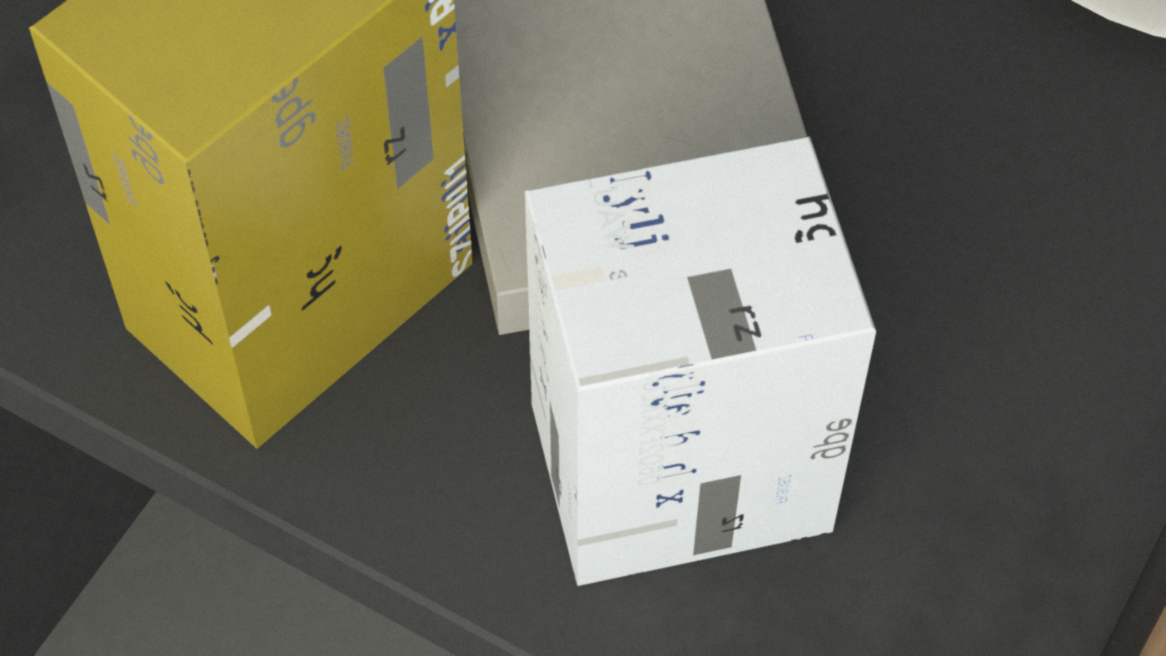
camera depth of the box at (694, 356):
60.6 centimeters
Euclidean the box at (694, 356)–the spot at pixel (248, 556):
87.0 centimeters
the spot at pixel (548, 217) distance from viewpoint:
62.7 centimeters
